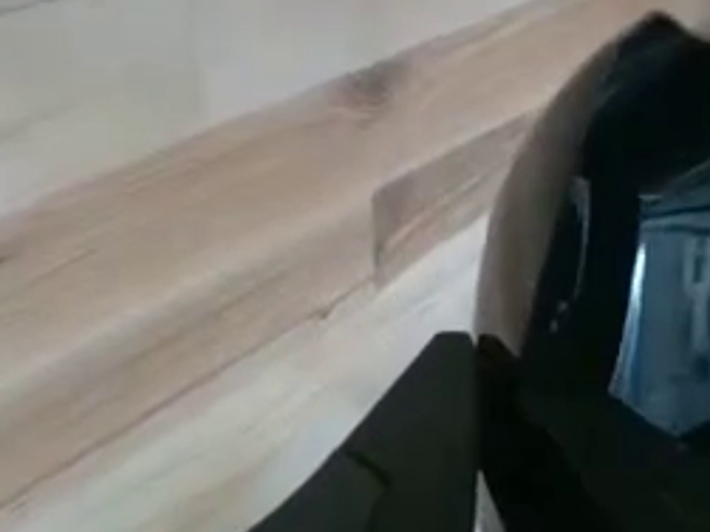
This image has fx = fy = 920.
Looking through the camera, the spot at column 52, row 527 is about 10 in away.
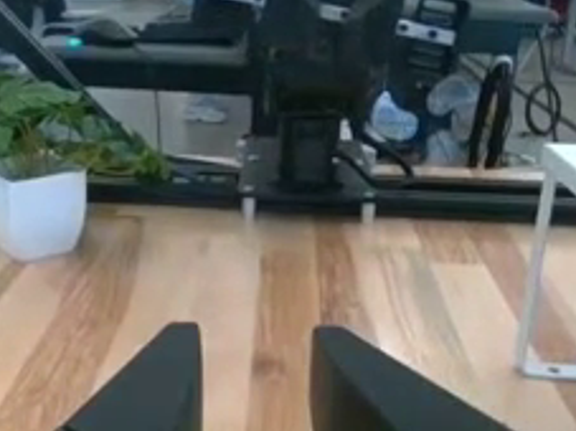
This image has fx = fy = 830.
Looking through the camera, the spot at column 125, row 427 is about 3 in away.
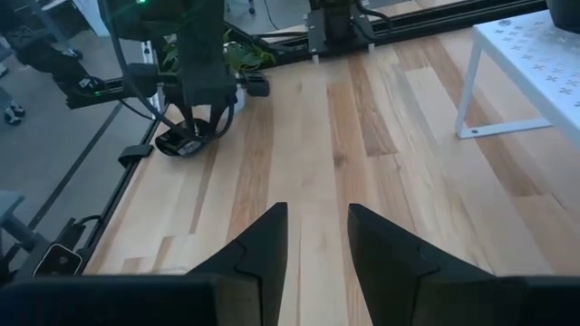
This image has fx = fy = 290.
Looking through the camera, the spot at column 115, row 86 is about 27 in away.
